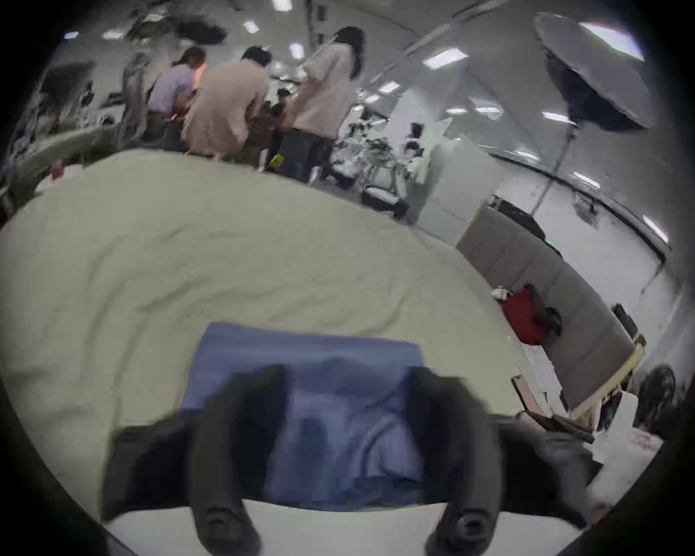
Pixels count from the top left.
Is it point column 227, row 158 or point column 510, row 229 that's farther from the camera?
Point column 227, row 158.

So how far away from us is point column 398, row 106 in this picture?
Around 4.15 metres.

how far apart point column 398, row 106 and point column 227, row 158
Around 5.30 metres.

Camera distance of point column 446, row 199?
Around 2.87 metres.

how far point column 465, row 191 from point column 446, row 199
Around 0.36 metres.

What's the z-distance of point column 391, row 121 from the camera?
Around 4.39 metres.

